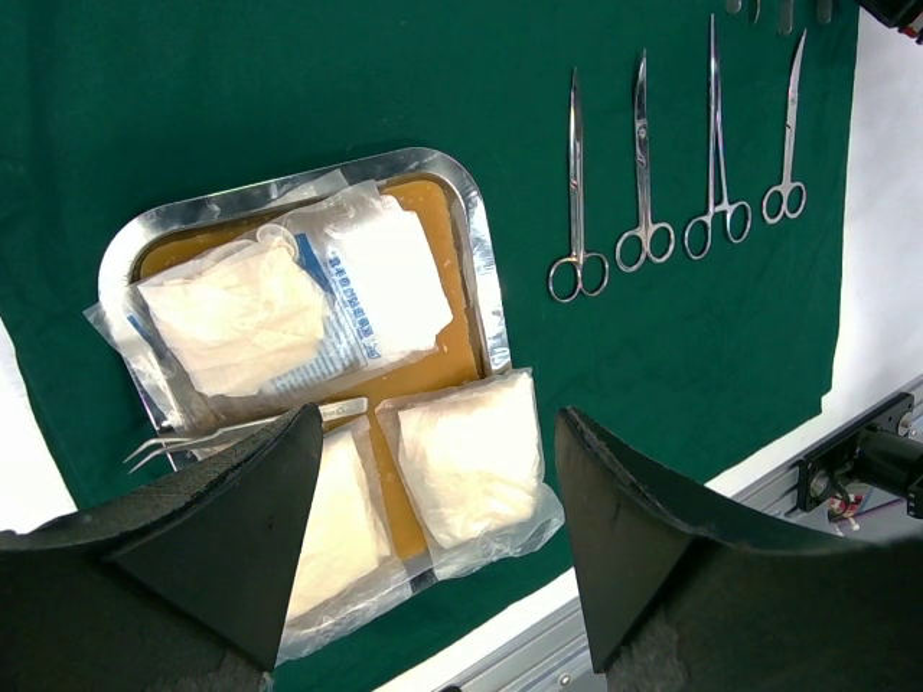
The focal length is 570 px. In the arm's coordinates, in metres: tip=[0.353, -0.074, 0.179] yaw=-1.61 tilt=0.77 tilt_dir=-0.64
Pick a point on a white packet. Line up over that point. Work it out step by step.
White packet: at (466, 443)
Spot straight below the gripper: (311, 318)
Gap right in the image ≈ 0.083 m
Gap up in the image ≈ -0.081 m
Image right, in the arm's axes = (cos(yaw), sin(yaw)) = (cos(-1.61), sin(-1.61)) = (-0.039, -0.999)
Image up, in the arm's axes = (-sin(yaw), cos(yaw)) = (0.999, -0.039)
Move = gap right × image right + gap up × image up = 0.083 × (-0.039, -0.999) + (-0.081) × (0.999, -0.039) = (-0.084, -0.080) m
Goal = tip + move = (0.353, -0.074) + (-0.084, -0.080) = (0.269, -0.154) m
Distance to move = √((-0.084)² + (-0.080)²) = 0.116 m
Already lined up (within 0.02 m)? 0.116 ≥ 0.02, so no
